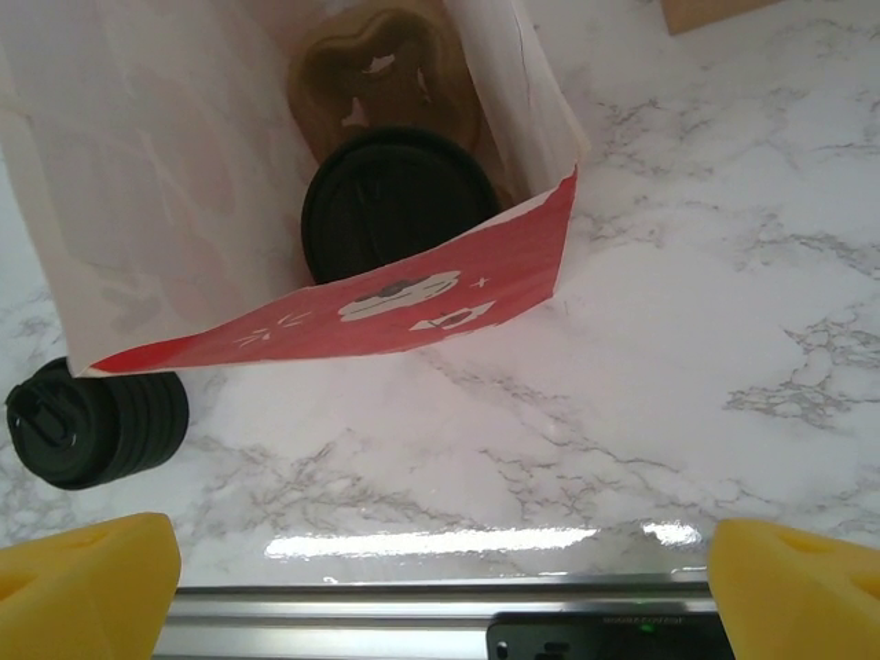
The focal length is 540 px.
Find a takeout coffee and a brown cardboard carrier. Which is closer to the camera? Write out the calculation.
Takeout coffee: pixel (392, 200), depth: about 22.7 cm
Brown cardboard carrier: pixel (378, 62), depth: about 33.7 cm
Comparison: 22.7 < 33.7
Answer: takeout coffee
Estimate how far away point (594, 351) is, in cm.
34.3
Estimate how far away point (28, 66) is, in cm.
13.2
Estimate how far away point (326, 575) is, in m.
0.379
